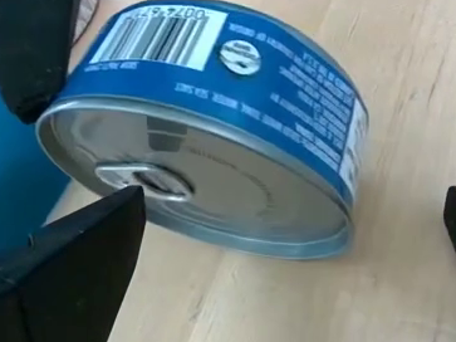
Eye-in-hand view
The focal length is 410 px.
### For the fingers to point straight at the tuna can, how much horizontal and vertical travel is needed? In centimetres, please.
left: 2 and up: 3

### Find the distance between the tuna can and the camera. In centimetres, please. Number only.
8

